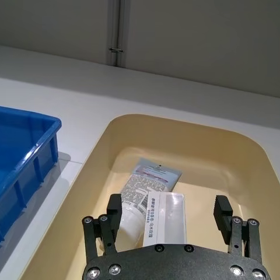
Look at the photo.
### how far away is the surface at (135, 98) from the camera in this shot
about 24.2 in

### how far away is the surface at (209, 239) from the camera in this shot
about 11.9 in

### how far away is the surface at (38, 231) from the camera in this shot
about 11.6 in

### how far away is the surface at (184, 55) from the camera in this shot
about 28.2 in

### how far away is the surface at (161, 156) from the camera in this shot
about 16.5 in

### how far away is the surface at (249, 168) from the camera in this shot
about 14.4 in

